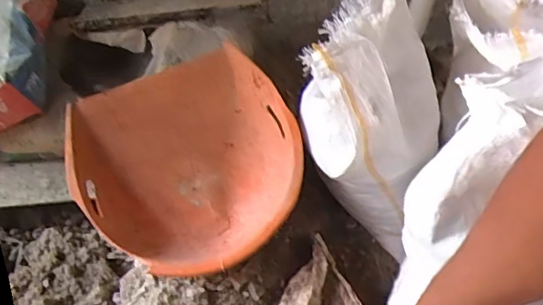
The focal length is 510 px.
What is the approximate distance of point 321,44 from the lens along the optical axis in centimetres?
76.8

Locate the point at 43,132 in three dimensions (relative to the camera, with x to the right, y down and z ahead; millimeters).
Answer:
(-442, -38, 985)

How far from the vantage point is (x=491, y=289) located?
0.383 metres

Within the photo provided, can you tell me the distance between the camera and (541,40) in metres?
0.773

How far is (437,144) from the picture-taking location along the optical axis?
0.892 metres

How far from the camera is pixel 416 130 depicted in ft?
2.881

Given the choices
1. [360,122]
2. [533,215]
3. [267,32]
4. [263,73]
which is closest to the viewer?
[533,215]

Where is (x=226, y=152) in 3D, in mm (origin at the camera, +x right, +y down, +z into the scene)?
(-91, -1, 1027)

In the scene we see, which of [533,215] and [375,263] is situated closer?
[533,215]

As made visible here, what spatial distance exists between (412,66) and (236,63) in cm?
34.2

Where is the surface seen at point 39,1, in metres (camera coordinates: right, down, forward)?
(-0.493, -0.321, 1.081)

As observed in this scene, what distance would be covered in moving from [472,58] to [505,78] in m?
0.313

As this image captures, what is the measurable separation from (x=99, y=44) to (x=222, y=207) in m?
0.461

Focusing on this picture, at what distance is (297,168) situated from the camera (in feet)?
2.957

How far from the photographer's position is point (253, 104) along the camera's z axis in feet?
3.326

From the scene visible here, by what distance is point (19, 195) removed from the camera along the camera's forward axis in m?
0.968

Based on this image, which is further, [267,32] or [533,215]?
[267,32]

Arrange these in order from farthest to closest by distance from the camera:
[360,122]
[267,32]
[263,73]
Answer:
[267,32] > [263,73] > [360,122]

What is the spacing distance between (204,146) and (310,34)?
502 mm

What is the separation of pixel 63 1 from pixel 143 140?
1.395ft

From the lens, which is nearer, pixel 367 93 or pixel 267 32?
pixel 367 93

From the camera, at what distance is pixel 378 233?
3.448 ft

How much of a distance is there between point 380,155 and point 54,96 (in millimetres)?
628
